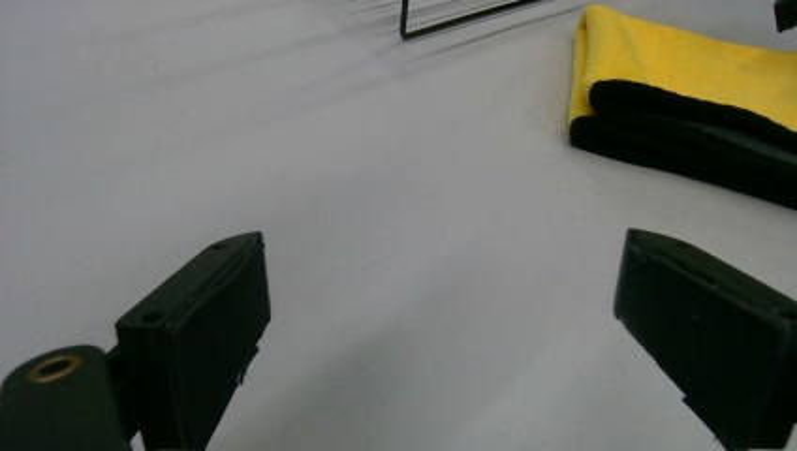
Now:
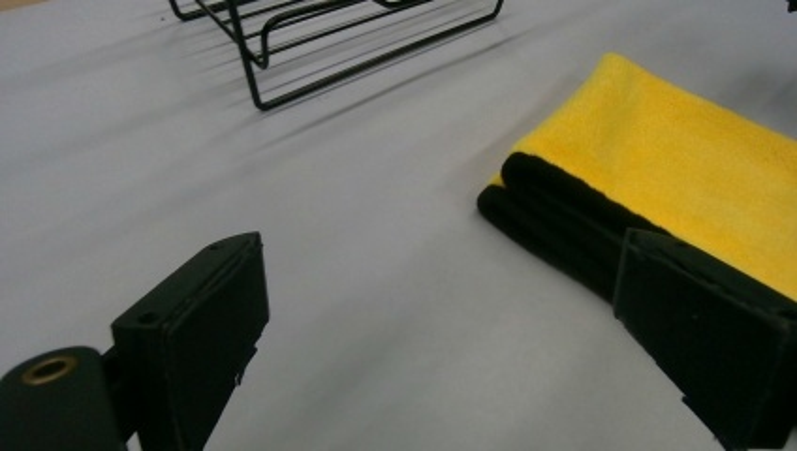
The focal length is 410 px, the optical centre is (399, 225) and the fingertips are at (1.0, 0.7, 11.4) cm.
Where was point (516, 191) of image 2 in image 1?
[607, 113]
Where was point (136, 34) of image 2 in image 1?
out of view
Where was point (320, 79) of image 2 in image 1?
[448, 21]
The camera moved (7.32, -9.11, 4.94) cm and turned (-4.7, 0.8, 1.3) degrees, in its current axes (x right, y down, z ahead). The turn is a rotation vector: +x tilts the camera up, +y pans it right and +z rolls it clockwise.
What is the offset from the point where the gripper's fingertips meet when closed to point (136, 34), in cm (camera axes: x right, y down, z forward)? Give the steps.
Same point in image 1: out of view, so can't triangulate
Depth by eye ≈ 25.5 cm
Right of the camera ≈ -16.6 cm
Down from the camera ≈ -12.1 cm
Offset = (right, down, depth) - fingertips = (-16.6, -12.1, 25.5) - (1.0, 0.7, 11.4) = (-17.6, -12.8, 14.1) cm
Between the fingers? no
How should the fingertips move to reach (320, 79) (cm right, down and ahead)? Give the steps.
Same point in image 1: (448, 21)
Lens distortion: small
Without the rotation = (448, 21) rotated by (4.7, -0.8, -1.3) degrees = (439, -24)
Disparity in x = 439 - 320 = 119 px
Pixels from centre = 439 - 399 = 40 px
Depth = (focal length × move right - pixels from centre × move ahead) / disparity = (410 × 7.32 - 40 × 4.94) / 119 = (3001.2 - 197.6) / 119 = 2803.6 / 119 = 23.6 cm
Right of the camera = (x - centre x) × depth / focal length = (320 - 399) × 23.6 / 410 = -4.5 cm
Down from the camera = (y - centre y) × depth / focal length = (79 - 225) × 23.6 / 410 = -8.4 cm
Offset = (right, down, depth) - fingertips = (-4.5, -8.4, 23.6) - (1.0, 0.7, 11.4) = (-5.5, -9.1, 12.2) cm
Between the fingers? no
